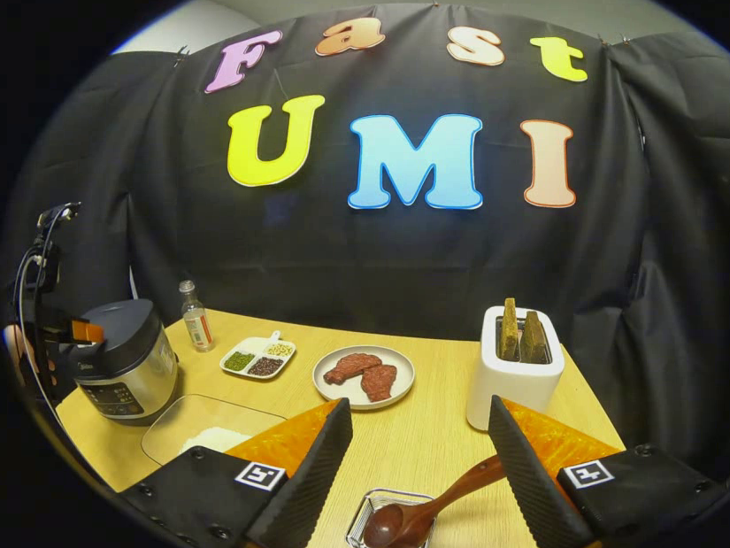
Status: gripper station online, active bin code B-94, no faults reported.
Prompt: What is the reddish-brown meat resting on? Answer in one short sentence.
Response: The meat is on a round, light-coloured plate.

Prompt: Which one's further back, the toaster located at (515, 369) or the divided bean dish located at (259, 358)?
Response: divided bean dish

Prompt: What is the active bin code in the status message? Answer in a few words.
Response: B-94

Prompt: Distance to the bottle located at (195, 315) exceeds distance to the spot at (210, 386) by how much, in cm? Leave out the unit.
Response: 10.4

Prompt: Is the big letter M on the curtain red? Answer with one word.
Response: No

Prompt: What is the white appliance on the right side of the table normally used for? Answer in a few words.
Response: Toasting bread

